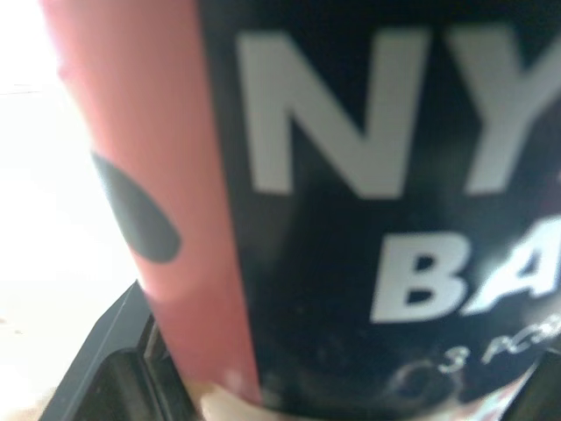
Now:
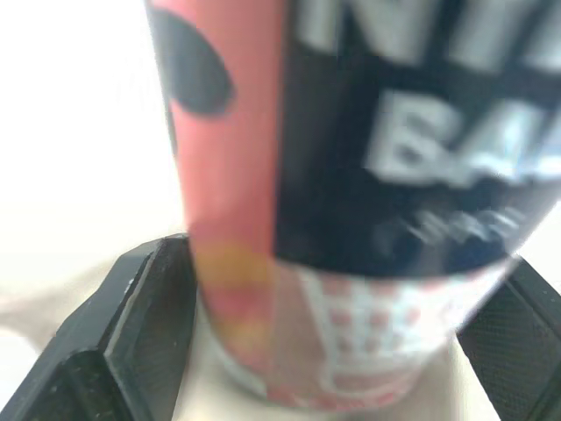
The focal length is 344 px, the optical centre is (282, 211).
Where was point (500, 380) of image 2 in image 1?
out of view
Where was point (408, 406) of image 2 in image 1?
out of view
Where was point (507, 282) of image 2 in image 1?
on the gripper
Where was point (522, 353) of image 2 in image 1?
out of view
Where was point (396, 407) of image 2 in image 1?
out of view
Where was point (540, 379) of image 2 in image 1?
out of view
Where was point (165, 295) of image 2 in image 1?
on the gripper
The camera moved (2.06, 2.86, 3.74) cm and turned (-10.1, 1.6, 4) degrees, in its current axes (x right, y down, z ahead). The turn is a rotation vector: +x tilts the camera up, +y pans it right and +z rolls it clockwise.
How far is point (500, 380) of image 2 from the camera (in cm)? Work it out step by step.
Same point in image 1: out of view, so can't triangulate
Depth by eye ~ 6.9 cm
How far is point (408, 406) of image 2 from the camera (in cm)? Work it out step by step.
Same point in image 1: out of view, so can't triangulate
Depth by eye ~ 7.8 cm
